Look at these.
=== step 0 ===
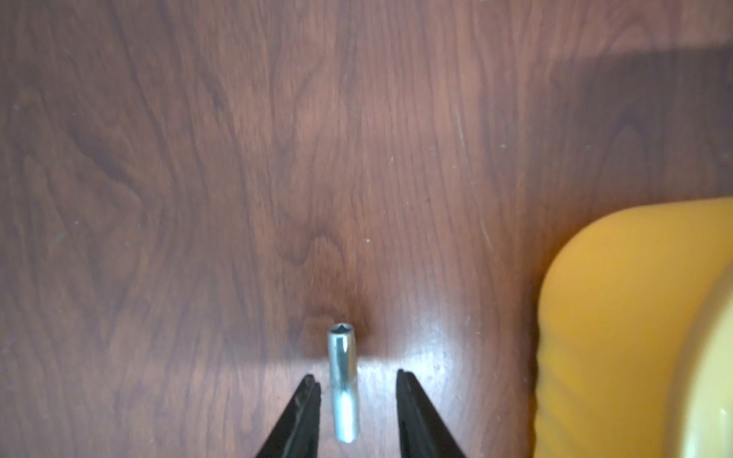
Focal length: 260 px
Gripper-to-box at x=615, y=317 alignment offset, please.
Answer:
Move the gripper 7.4cm to the right and 3.4cm up.
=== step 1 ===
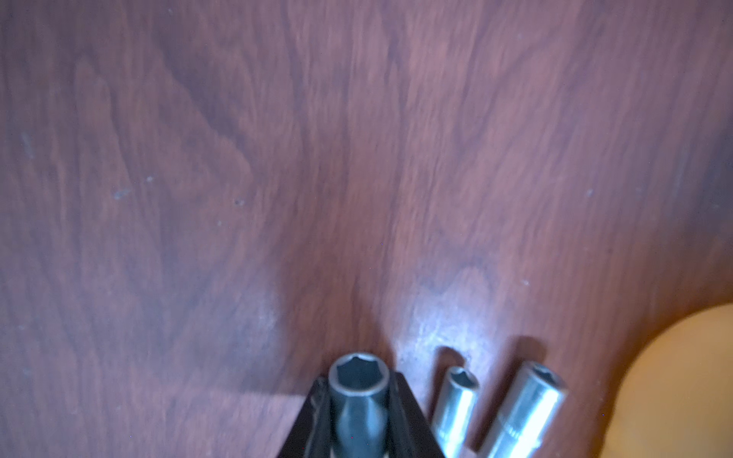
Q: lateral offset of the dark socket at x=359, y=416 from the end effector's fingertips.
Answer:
Probably 0.1cm to the left.
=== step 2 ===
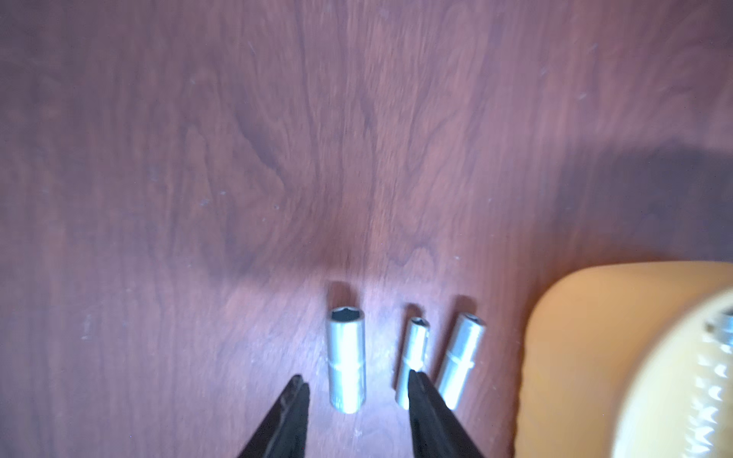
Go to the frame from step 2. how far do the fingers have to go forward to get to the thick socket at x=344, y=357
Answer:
It's 2.5cm.
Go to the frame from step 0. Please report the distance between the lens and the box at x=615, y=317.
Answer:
Around 7.5cm.
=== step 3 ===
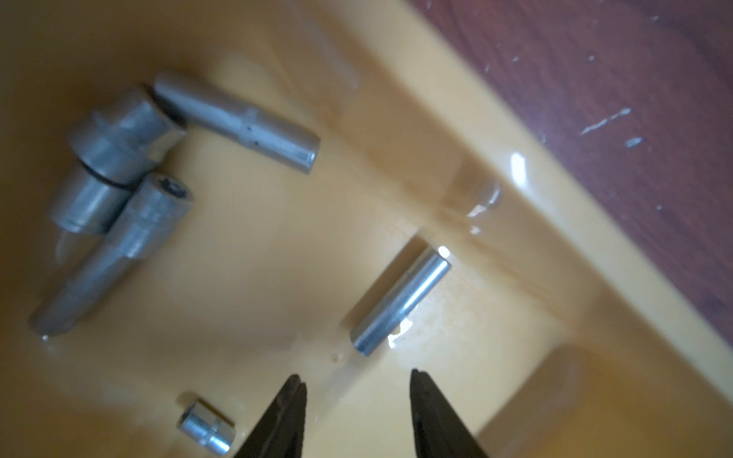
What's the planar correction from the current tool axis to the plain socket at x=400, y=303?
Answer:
Adjust 1.5cm to the right and 1.8cm up.
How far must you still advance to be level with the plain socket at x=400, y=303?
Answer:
1.8cm from the fingertips.
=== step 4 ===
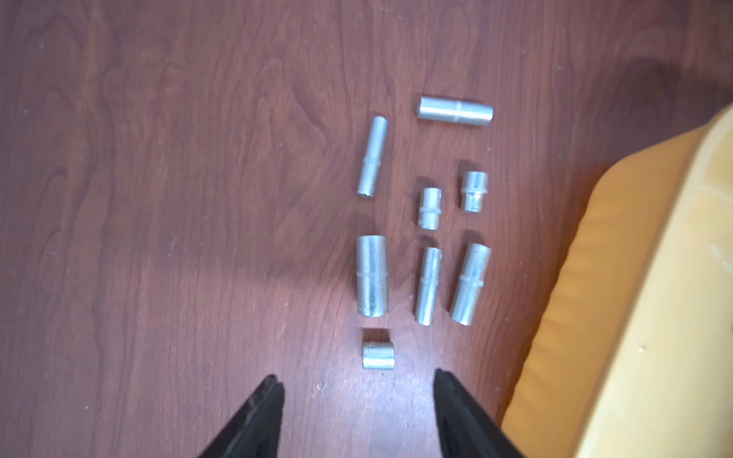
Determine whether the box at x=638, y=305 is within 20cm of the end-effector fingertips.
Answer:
yes
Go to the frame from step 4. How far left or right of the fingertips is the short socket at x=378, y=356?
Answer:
Just about 1.0cm to the right.
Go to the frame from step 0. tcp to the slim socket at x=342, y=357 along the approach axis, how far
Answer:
Roughly 1.2cm.
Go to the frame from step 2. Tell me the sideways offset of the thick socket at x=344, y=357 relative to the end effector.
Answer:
Roughly 0.9cm to the left for the thick socket at x=344, y=357.
